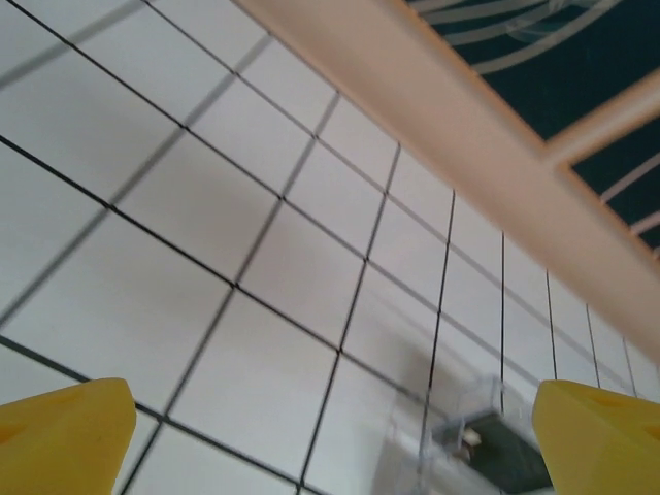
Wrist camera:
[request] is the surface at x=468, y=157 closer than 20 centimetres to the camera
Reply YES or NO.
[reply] NO.
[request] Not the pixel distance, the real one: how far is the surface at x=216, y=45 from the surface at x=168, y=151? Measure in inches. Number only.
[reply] 5.9
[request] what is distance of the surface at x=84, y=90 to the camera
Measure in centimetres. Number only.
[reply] 29.7
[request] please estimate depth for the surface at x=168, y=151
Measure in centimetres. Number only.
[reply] 31.7
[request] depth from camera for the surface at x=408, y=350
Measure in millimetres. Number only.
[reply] 373
